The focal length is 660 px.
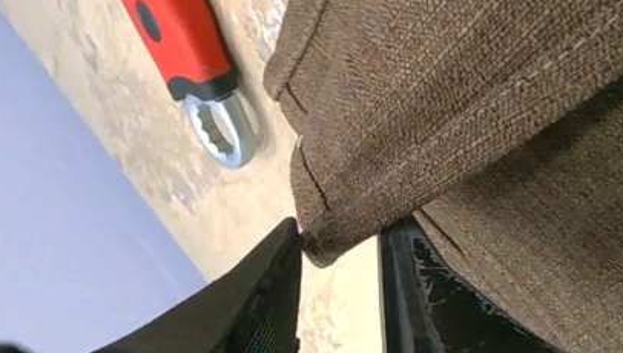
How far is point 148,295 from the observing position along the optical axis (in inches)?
16.13

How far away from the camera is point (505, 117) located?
0.108m

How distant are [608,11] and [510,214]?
62 mm

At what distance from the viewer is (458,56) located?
0.107 meters

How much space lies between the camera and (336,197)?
0.144 metres

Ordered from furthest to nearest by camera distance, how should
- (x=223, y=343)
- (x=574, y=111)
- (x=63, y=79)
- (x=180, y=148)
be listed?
(x=63, y=79) > (x=180, y=148) > (x=574, y=111) > (x=223, y=343)

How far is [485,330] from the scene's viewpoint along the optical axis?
0.272ft

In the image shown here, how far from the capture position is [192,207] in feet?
1.056

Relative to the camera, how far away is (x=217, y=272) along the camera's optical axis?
346 mm

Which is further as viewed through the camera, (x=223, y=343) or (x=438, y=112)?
(x=438, y=112)

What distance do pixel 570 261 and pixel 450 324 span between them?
0.062 meters

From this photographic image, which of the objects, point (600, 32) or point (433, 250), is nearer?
point (600, 32)

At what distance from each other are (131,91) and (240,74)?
106mm

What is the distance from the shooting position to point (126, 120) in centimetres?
33.0

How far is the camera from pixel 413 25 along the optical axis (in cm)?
11.1

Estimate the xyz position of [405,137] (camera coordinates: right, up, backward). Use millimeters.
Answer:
(18, 7, -124)

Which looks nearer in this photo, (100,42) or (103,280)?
(100,42)

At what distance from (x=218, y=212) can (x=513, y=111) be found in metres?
0.207

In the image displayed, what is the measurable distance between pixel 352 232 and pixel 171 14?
9.7cm

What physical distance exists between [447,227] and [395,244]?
0.141 feet

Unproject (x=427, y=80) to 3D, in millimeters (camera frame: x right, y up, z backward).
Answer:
(20, 17, -114)

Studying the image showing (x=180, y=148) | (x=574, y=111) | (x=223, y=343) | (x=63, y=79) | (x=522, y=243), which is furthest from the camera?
(x=63, y=79)

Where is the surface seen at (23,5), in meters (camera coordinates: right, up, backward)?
(-0.153, 0.092, -0.364)
